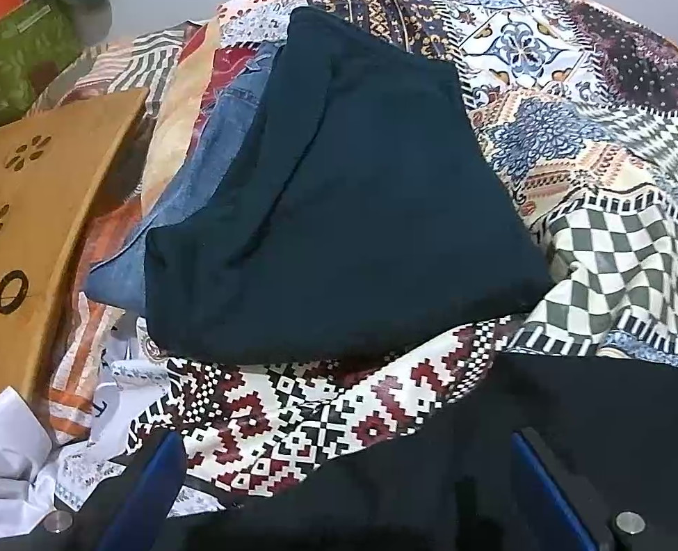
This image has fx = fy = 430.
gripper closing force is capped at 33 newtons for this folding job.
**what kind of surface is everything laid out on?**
a colourful patterned patchwork cloth

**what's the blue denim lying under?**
the blue denim is partly under the folded dark garment.

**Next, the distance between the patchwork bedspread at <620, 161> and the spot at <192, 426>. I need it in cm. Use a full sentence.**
In the real scene, the patchwork bedspread at <620, 161> and the spot at <192, 426> are separated by 34.3 centimetres, point to point.

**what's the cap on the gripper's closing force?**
the closing force is capped at 33 newtons.

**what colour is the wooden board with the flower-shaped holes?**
light orange-brown

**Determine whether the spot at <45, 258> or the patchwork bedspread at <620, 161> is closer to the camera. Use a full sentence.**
Of the patchwork bedspread at <620, 161> and the spot at <45, 258>, the one nearer the lens is the patchwork bedspread at <620, 161>.

